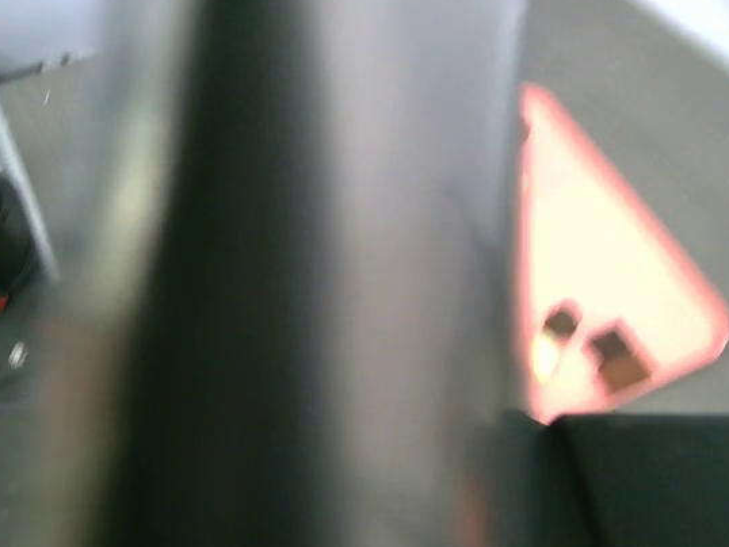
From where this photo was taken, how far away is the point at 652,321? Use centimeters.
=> 42.3
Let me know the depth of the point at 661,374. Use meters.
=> 0.400
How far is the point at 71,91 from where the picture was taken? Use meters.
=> 0.540
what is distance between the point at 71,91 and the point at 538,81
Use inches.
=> 19.3
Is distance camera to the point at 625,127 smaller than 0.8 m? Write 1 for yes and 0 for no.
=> 1
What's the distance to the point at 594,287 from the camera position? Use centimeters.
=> 43.7
